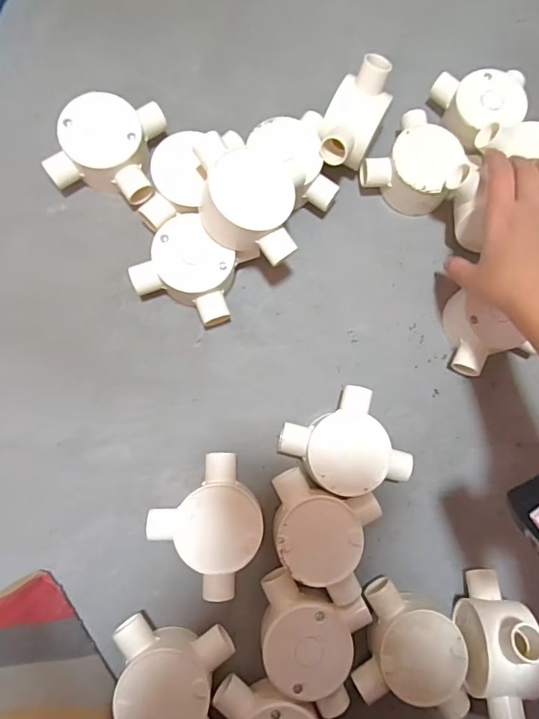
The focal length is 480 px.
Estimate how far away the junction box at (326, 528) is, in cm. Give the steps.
Opposite edges: (289, 469), (349, 604)
True size ≈ 11.5 cm
Size in the image = √((349 − 289)² + (604 − 469)²) = 148 px
Distance from the camera = focal length × true size ÷ size in the image = 480 × 11.5 ÷ 148 = 37.3 cm
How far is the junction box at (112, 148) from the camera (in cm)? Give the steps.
Opposite edges: (42, 166), (153, 189)
True size ≈ 9.3 cm
Size in the image = √((153 − 42)² + (189 − 166)²) = 113 px
Distance from the camera = focal length × true size ÷ size in the image = 480 × 9.3 ÷ 113 = 39.5 cm
